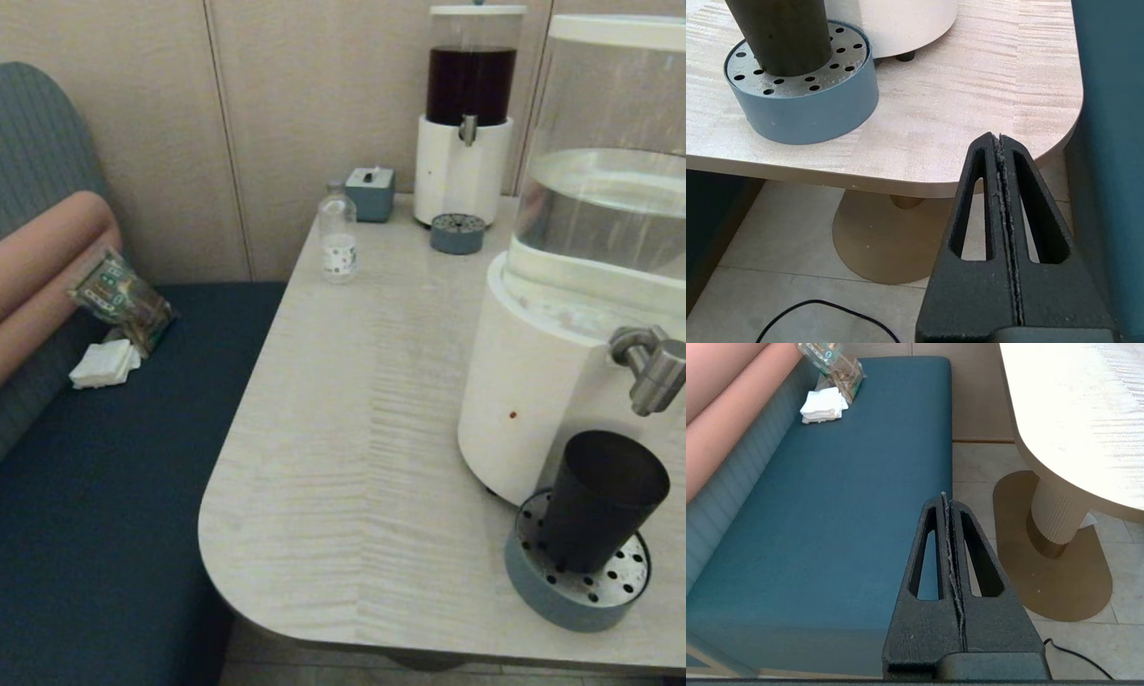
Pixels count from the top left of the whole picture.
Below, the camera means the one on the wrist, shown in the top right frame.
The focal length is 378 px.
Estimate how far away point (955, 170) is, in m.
0.309
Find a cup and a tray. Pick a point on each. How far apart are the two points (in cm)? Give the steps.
Cup: pixel (772, 10), depth ~ 26.3 cm
Tray: pixel (810, 106), depth ~ 29.5 cm
Offset across the image ~ 6.4 cm
Depth offset = 29.5 - 26.3 = 3.2 cm
Distance = sqrt(offset across the image**2 + depth offset**2) = sqrt(6.4**2 + 3.2**2) = 7.2 cm
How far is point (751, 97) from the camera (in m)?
0.289
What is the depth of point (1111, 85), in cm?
89.1
